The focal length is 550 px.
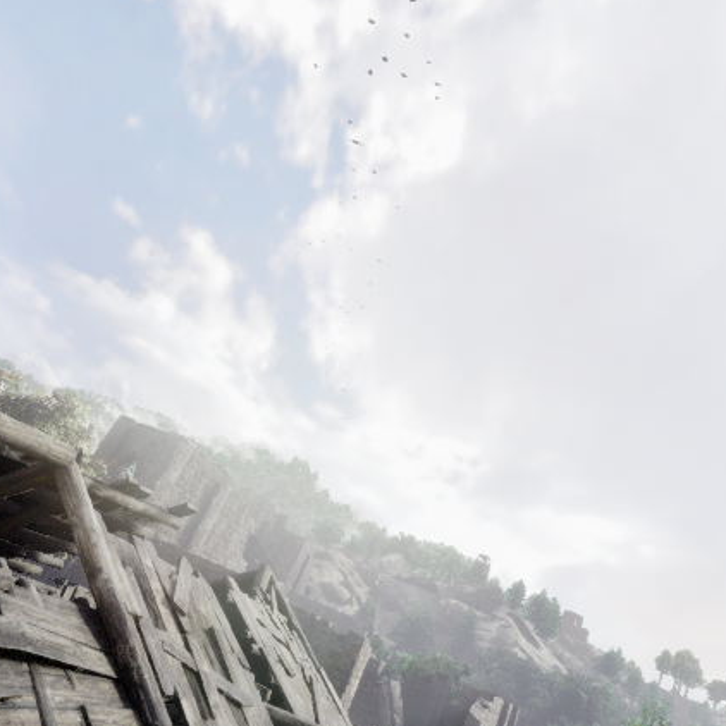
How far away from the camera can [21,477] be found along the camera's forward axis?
967cm

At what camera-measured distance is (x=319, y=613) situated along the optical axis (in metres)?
57.6

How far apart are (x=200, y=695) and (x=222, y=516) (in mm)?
29820

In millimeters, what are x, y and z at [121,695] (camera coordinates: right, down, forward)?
(-3387, 4685, 6964)

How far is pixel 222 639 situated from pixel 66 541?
19.1 feet

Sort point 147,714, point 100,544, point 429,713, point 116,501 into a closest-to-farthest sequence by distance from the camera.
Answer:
point 147,714, point 100,544, point 116,501, point 429,713

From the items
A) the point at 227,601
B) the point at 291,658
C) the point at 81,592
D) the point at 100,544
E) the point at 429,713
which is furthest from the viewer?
the point at 429,713

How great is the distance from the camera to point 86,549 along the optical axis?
8.50m

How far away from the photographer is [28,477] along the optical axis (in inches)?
380

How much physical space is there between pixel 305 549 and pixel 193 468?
34.8 metres

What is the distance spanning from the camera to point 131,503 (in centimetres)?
1212

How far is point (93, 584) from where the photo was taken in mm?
8133

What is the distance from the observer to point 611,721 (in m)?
57.9

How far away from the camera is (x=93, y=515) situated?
908 centimetres

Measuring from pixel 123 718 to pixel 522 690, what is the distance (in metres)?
74.9

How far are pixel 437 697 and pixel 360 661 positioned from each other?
18541 millimetres

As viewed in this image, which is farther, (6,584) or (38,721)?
(6,584)

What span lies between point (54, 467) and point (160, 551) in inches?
837

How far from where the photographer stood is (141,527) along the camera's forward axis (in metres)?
13.5

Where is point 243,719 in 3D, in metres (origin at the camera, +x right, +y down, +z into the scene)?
(-2.15, 6.45, 8.97)

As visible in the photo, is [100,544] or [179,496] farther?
[179,496]

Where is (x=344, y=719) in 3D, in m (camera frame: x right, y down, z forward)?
(-0.51, 9.89, 13.89)

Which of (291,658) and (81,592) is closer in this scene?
(291,658)
